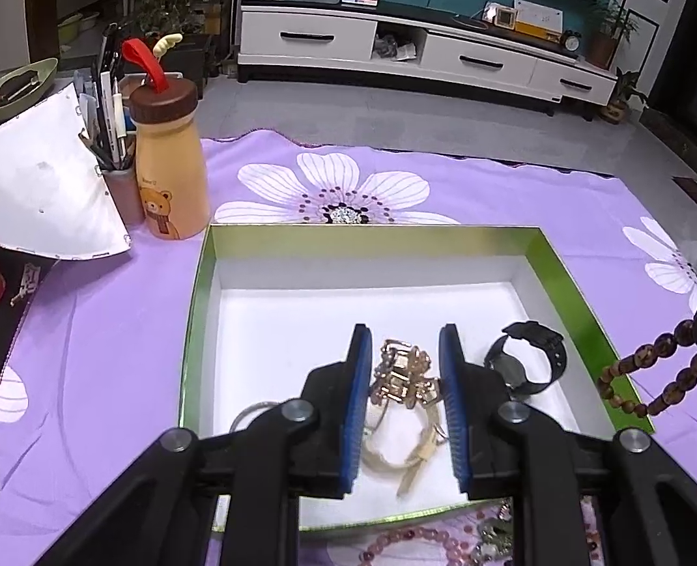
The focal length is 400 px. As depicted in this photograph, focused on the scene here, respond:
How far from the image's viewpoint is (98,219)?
31.0cm

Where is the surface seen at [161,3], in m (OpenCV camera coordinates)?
(-0.900, -1.192, 1.326)

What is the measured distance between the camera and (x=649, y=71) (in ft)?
6.150

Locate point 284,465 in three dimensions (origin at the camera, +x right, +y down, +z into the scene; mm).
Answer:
(-13, 35, 70)

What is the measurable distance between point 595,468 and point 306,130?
1494mm

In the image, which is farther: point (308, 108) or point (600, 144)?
point (600, 144)

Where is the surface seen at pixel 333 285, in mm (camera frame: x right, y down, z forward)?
(-12, 2, 337)

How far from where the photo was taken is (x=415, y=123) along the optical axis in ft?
5.121

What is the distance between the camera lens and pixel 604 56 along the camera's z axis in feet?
5.643

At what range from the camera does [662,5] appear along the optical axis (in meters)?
1.486

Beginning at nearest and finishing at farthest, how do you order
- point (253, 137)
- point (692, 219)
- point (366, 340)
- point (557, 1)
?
1. point (366, 340)
2. point (253, 137)
3. point (692, 219)
4. point (557, 1)

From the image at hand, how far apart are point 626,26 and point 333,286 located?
2543 millimetres

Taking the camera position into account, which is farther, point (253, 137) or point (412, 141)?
point (412, 141)

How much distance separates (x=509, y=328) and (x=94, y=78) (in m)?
0.442

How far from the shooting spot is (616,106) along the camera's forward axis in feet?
6.311

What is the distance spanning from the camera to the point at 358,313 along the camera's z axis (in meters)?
0.330

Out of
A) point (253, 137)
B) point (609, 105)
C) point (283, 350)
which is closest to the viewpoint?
point (283, 350)

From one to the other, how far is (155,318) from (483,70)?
1.890m

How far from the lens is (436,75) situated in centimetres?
167.5

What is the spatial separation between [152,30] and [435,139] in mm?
1406

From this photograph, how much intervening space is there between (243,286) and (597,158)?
1929 mm

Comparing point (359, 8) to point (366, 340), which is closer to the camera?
point (366, 340)

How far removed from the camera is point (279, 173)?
1.463 feet
